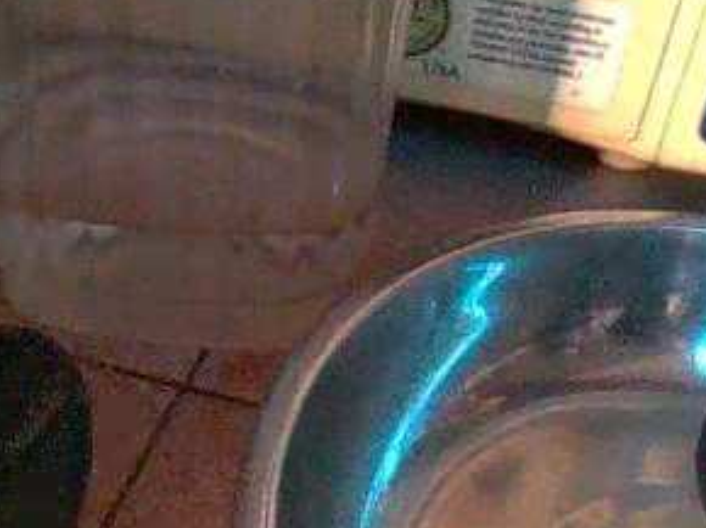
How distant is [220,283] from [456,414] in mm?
56

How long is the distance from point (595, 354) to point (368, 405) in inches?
2.07

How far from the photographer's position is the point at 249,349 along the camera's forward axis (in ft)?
0.68

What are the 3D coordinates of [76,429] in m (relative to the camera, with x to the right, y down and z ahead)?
(-0.026, 0.016, 0.093)

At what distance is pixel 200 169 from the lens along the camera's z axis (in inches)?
7.68

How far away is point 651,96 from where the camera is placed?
0.749ft

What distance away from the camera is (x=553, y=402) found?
0.620ft

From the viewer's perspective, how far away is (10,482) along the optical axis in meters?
0.08

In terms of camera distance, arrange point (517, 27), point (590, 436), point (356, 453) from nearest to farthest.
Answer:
1. point (356, 453)
2. point (590, 436)
3. point (517, 27)

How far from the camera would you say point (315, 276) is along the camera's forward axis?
0.21 metres

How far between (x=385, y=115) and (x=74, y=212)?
72 mm

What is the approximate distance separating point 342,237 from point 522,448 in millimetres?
63

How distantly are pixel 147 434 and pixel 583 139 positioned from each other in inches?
4.99

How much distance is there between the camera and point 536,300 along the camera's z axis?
0.19 m

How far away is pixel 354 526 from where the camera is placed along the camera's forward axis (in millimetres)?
158

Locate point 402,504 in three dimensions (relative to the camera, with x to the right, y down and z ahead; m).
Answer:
(0.009, 0.042, 0.167)

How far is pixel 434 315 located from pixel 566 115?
0.268 ft

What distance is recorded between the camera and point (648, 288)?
0.19 metres

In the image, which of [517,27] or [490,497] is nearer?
[490,497]

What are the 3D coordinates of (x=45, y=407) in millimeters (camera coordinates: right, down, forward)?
(-27, 13, 86)

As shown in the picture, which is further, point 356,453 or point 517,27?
point 517,27

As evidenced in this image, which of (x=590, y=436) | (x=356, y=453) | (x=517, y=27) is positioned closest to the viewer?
(x=356, y=453)
